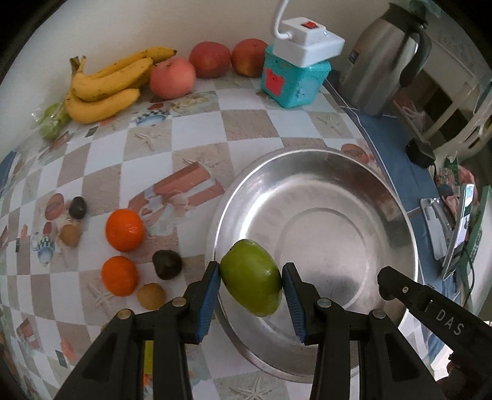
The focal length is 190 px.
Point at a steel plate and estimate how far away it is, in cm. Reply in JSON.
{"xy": [318, 210], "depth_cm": 19.8}
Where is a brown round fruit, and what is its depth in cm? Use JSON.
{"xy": [248, 60], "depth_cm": 24.0}
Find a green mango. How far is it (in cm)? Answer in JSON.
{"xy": [250, 274], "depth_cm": 10.6}
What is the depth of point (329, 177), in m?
0.20
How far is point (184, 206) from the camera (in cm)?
18.2
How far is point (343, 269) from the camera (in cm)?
17.9
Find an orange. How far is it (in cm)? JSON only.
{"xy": [125, 230], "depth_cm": 13.7}
